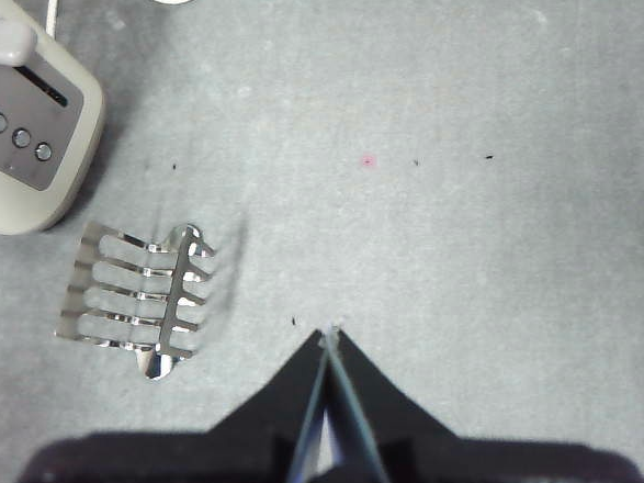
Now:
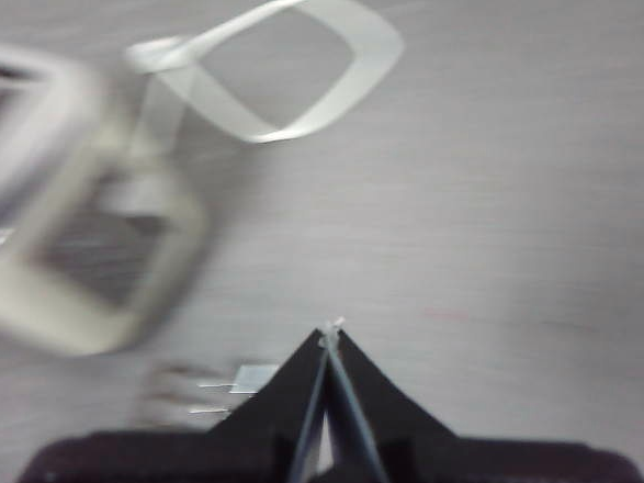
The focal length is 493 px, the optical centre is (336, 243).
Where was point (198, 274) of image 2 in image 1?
[113, 151]
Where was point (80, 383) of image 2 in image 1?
[9, 268]
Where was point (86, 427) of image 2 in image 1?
[21, 307]
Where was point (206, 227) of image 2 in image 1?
[117, 103]
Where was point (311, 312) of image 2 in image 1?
[231, 175]
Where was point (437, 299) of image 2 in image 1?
[354, 148]
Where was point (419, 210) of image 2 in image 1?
[334, 61]
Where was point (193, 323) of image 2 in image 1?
[114, 199]
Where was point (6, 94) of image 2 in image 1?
out of view
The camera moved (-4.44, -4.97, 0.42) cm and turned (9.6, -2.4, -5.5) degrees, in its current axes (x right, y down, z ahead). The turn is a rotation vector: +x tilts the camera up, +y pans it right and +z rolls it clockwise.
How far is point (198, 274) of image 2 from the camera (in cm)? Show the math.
Same point in image 1: (113, 151)
Lens distortion: small
Corrected for the turn = (113, 151) rotated by (-9.6, 2.4, 5.5) degrees = (147, 216)
Parallax in y = 216 − 274 = -58 px
Pixels from centre = 216 − 243 = -27 px
Depth = (focal length × move down − pixels from centre × move ahead) / parallax = (493 × (-4.97) − (-27) × 0.42) / (-58) = (-2450.21 − (-11.34)) / (-58) = -2438.87 / (-58) = 42.0 cm
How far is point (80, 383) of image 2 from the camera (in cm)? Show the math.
Same point in image 1: (9, 268)
Lens distortion: small
Corrected for the turn = (9, 268) rotated by (-9.6, 2.4, 5.5) degrees = (28, 320)
Parallax in y = 320 − 383 = -63 px
Pixels from centre = 320 − 243 = 77 px
Depth = (focal length × move down − pixels from centre × move ahead) / parallax = (493 × (-4.97) − 77 × 0.42) / (-63) = (-2450.21 − 32.34) / (-63) = -2482.55 / (-63) = 39.4 cm
